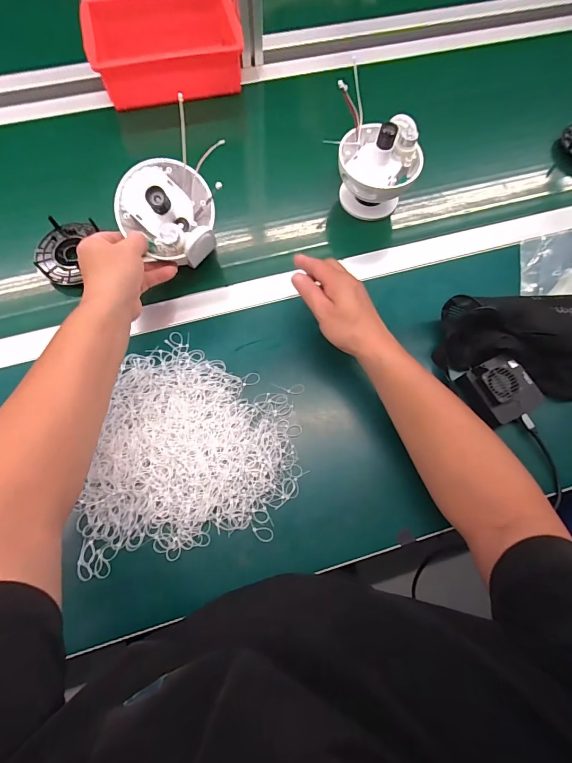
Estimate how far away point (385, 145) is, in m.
0.462
